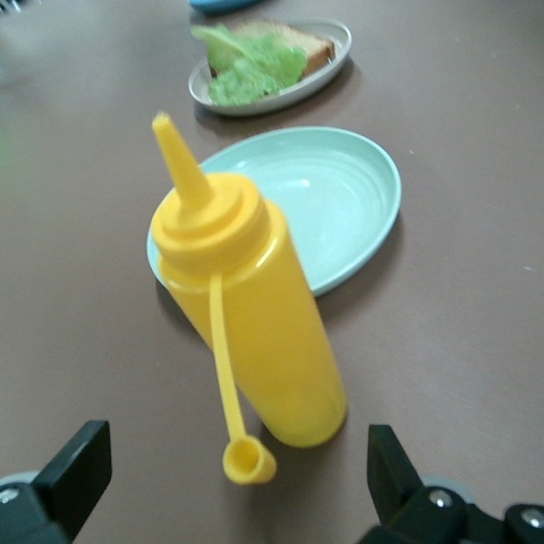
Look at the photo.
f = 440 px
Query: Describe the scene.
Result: A yellow squeeze bottle with its tethered cap hanging open is in front of a light blue plate on a grey-brown surface. Behind them, a pale plate holds bread and green lettuce, and part of another blue item shows at the top edge. Two black gripper fingers are visible at the bottom corners.
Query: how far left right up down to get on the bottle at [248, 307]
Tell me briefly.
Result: 0.3 centimetres right and 5.1 centimetres up should do it.
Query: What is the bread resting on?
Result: The bread is on a pale oval-looking plate.
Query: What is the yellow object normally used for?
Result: Squeezing out sauces such as mustard
